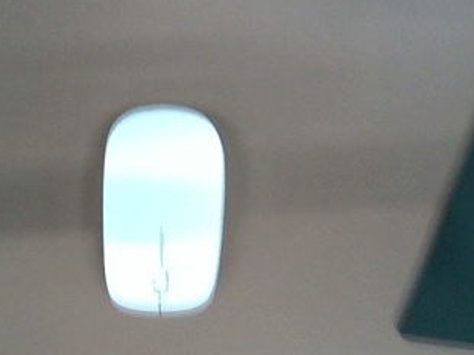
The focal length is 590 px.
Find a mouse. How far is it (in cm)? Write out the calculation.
Position in the image: (163, 213)
Opposite edges: (102, 207), (223, 212)
Size in the image = √((223 − 102)² + (212 − 207)²) = 121 px
Real size ≈ 6.1 cm
Distance = focal length × real size / size in the image = 590 × 6.1 / 121 = 29.7 cm
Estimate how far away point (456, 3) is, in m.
0.281
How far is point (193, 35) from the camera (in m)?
0.281
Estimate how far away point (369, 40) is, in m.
0.285
